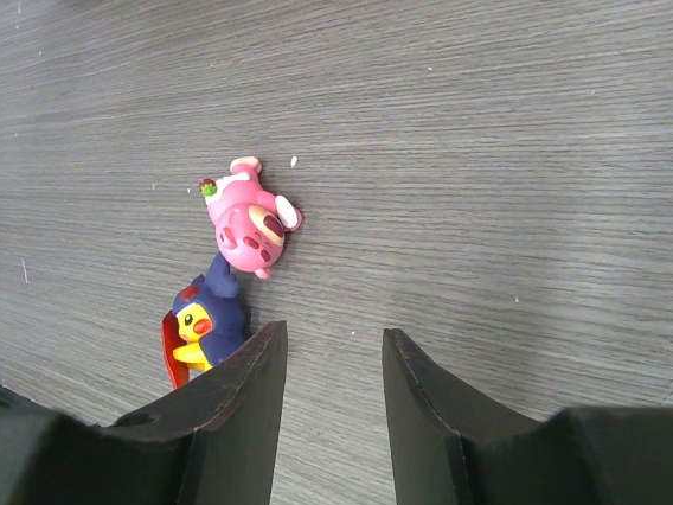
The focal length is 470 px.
Q1. If I wanted my jaws lined up with the small pink toy, how far would I slide sideways?
A1. 4.0cm to the left.

